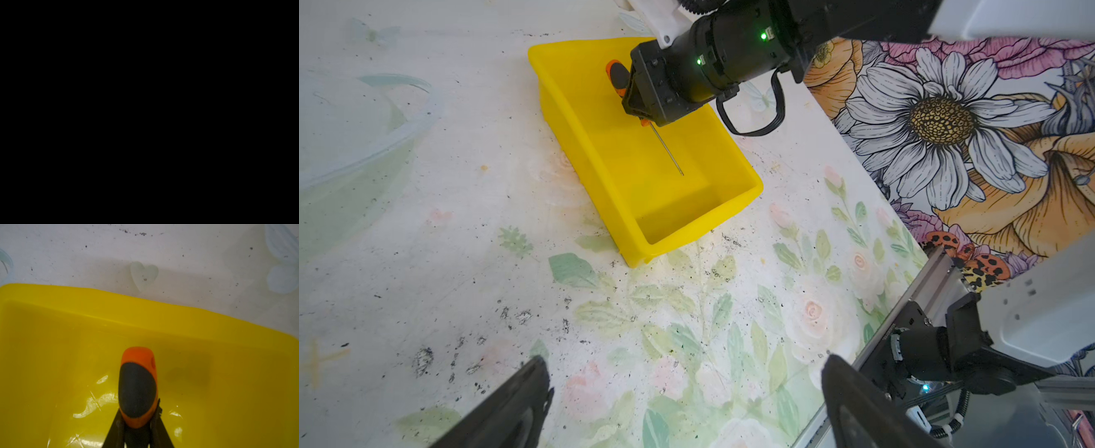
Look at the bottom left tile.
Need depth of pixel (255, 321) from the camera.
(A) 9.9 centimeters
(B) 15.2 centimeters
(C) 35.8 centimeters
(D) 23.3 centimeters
(B)
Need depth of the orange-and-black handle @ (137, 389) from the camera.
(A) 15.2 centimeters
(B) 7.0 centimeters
(B)
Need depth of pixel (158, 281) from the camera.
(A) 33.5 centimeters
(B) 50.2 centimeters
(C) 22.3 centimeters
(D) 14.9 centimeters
(D)
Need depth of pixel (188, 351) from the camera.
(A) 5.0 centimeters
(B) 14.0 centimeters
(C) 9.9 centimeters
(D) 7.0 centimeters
(B)
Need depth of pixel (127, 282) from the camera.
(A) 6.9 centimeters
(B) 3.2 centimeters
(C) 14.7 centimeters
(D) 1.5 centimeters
(C)
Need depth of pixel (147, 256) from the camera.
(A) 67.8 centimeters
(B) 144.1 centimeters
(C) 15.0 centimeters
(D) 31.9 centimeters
(C)
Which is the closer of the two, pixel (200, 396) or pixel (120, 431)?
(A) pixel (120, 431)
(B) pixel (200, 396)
(A)
